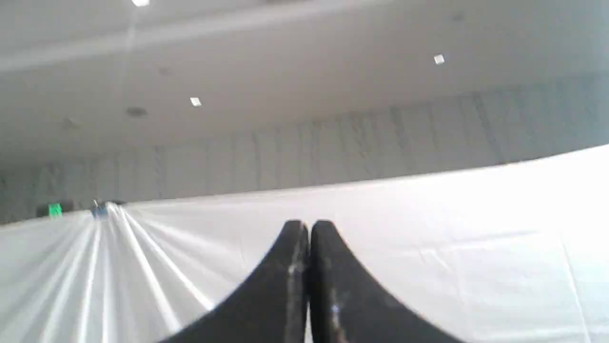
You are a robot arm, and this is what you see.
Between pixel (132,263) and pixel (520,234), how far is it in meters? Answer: approx. 1.12m
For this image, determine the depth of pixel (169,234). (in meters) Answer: approx. 1.31m
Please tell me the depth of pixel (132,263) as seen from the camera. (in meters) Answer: approx. 1.28m
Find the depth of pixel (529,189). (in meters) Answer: approx. 1.22m
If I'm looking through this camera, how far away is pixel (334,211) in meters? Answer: approx. 1.27m
